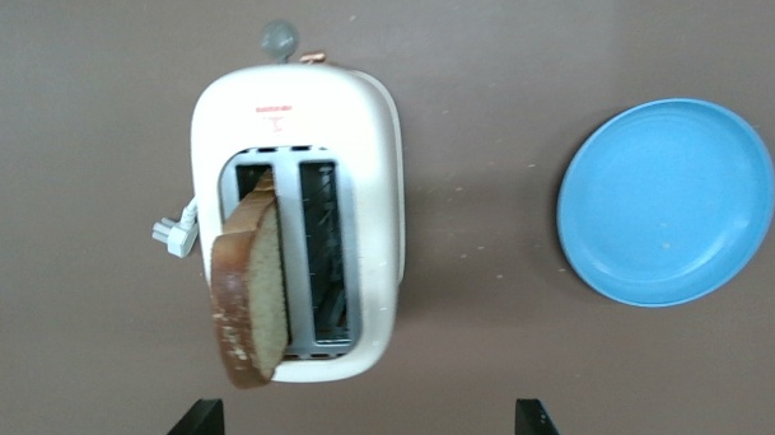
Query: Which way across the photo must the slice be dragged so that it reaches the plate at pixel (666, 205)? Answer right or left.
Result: right
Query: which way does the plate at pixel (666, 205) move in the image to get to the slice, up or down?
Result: down
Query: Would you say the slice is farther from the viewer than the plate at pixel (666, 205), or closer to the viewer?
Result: closer
